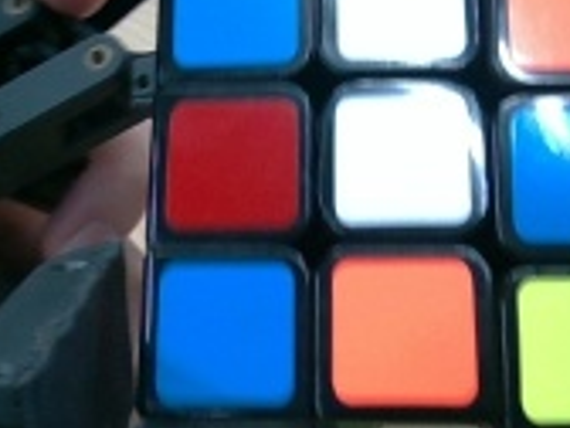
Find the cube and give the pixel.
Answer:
(405, 178)

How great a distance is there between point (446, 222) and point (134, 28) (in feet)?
1.42

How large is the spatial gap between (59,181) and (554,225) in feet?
0.37

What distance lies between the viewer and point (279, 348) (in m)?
0.08

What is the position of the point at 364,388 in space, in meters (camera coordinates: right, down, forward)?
(0.008, 0.018, 0.074)

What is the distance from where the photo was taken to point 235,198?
80mm

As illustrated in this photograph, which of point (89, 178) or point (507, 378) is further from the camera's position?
point (89, 178)

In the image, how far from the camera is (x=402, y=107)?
0.08 meters

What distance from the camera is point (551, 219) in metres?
0.08

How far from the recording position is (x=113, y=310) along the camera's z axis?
0.289 feet

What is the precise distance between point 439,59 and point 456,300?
26mm

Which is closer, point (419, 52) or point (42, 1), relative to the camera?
point (419, 52)

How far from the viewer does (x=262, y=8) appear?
3.29 inches

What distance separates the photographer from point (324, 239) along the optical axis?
79mm

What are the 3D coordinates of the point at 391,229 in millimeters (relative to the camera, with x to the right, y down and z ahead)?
(11, 2, 78)

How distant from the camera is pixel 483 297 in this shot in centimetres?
7.5
